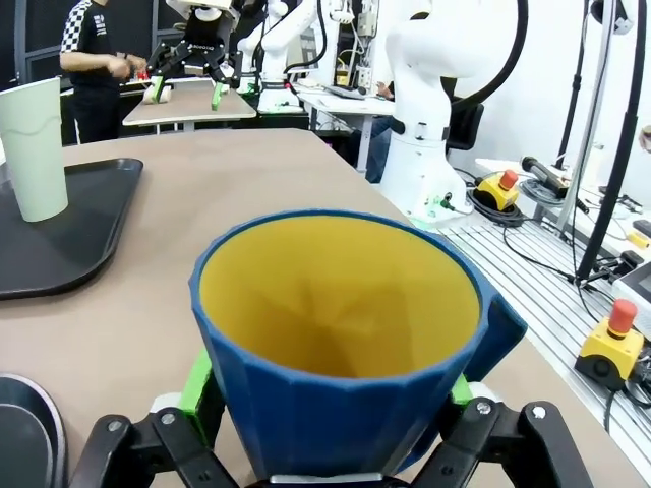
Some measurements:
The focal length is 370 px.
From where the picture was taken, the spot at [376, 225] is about 12.0 centimetres away.
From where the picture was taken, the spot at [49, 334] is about 20.1 centimetres away.
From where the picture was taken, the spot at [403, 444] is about 8.3 centimetres away.
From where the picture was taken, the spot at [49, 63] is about 324.7 centimetres away.
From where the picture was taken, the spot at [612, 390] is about 34.0 centimetres away.
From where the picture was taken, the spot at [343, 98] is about 206.3 centimetres away.
